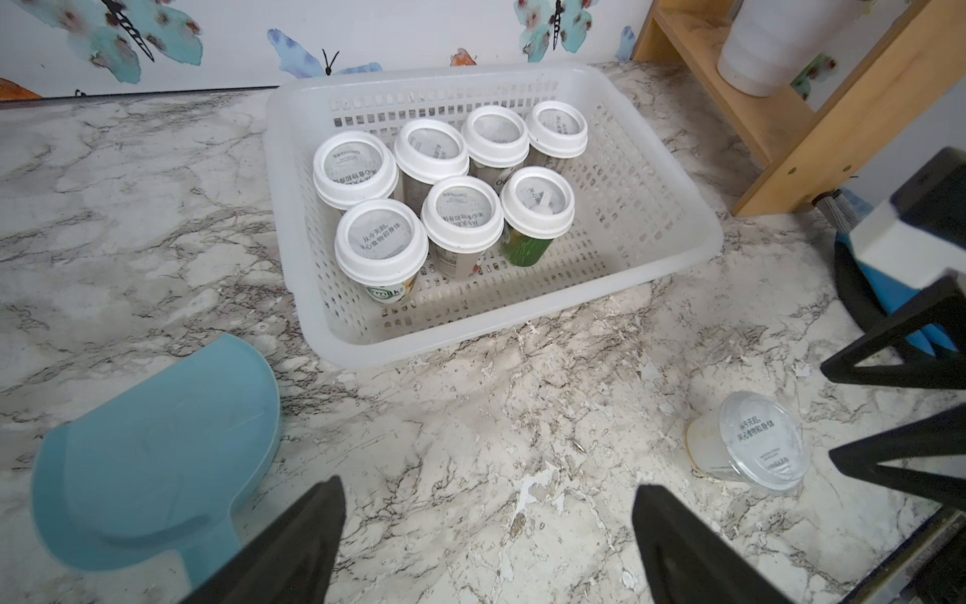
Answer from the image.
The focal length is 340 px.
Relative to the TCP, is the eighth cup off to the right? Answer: yep
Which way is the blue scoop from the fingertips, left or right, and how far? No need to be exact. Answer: For the blue scoop: 10 inches left.
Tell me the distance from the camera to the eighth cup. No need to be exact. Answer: Depth: 11 inches.
